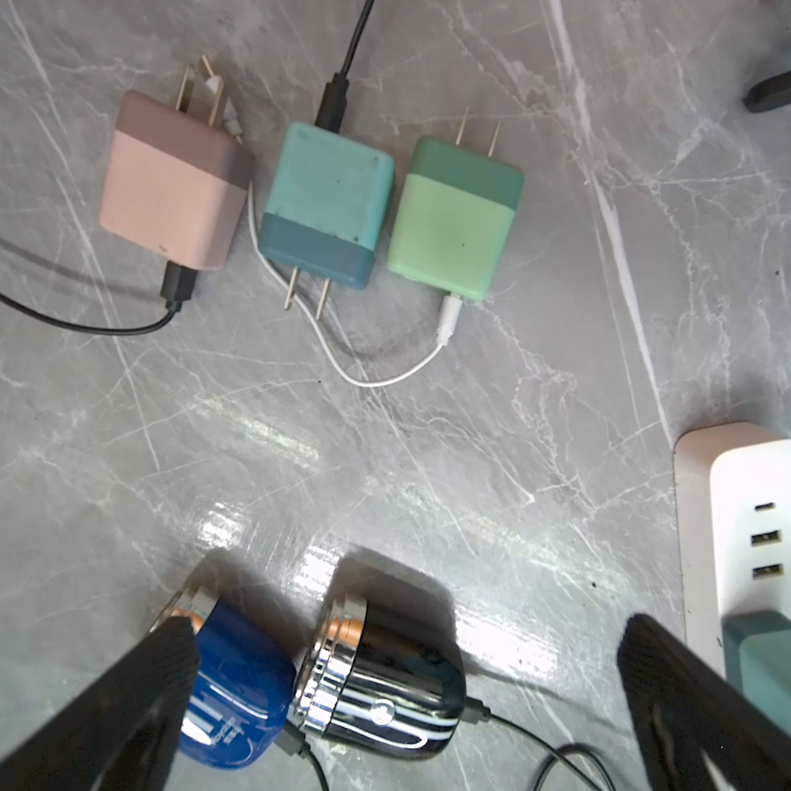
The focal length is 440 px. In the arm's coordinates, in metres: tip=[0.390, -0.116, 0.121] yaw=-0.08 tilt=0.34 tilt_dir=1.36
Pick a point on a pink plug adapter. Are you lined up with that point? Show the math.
Pink plug adapter: at (182, 169)
Spot straight below the gripper: (401, 473)
Gap right in the image ~ -0.075 m
Gap up in the image ~ 0.113 m
Image right, in the arm's axes = (cos(yaw), sin(yaw)) = (cos(-0.08), sin(-0.08)) = (0.997, -0.080)
Image up, in the arm's axes = (-sin(yaw), cos(yaw)) = (0.080, 0.997)
Move = gap right * image right + gap up * image up = -0.075 * (0.997, -0.080) + 0.113 * (0.080, 0.997) = (-0.066, 0.119) m
Target = tip + move = (0.390, -0.116) + (-0.066, 0.119) = (0.324, 0.003) m
Distance to move = sqrt((-0.066)**2 + 0.119**2) = 0.136 m
Lined up (within 0.02 m)? 0.136 >= 0.02, so no
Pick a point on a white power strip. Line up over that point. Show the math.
White power strip: at (744, 484)
Spot straight below the gripper: (401, 473)
Gap right in the image ~ 0.136 m
Gap up in the image ~ 0.002 m
Image right, in the arm's axes = (cos(yaw), sin(yaw)) = (cos(-0.08), sin(-0.08)) = (0.997, -0.080)
Image up, in the arm's axes = (-sin(yaw), cos(yaw)) = (0.080, 0.997)
Move = gap right * image right + gap up * image up = 0.136 * (0.997, -0.080) + 0.002 * (0.080, 0.997) = (0.136, -0.009) m
Target = tip + move = (0.390, -0.116) + (0.136, -0.009) = (0.526, -0.125) m
Distance to move = sqrt(0.136**2 + (-0.009)**2) = 0.136 m
Already lined up (within 0.02 m)? 0.136 >= 0.02, so no
